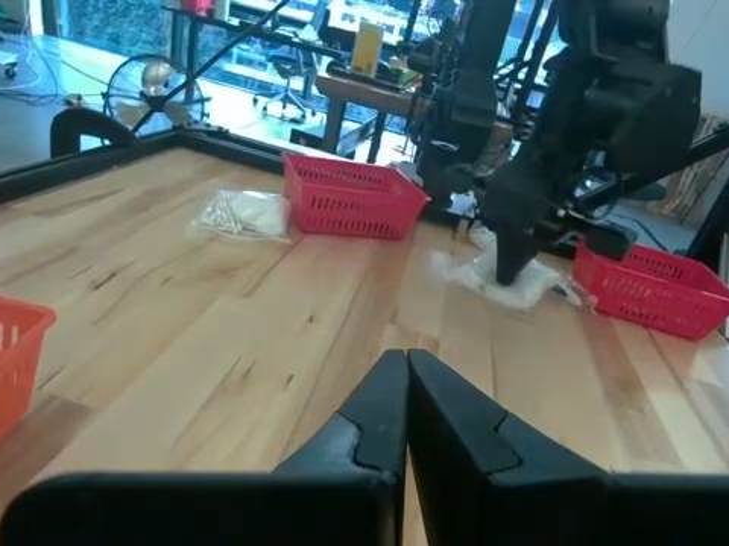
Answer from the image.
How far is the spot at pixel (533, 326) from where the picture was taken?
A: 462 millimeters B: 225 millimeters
A
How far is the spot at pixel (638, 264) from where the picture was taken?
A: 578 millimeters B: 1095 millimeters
A
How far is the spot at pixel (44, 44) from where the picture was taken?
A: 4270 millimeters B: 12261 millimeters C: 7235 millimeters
A
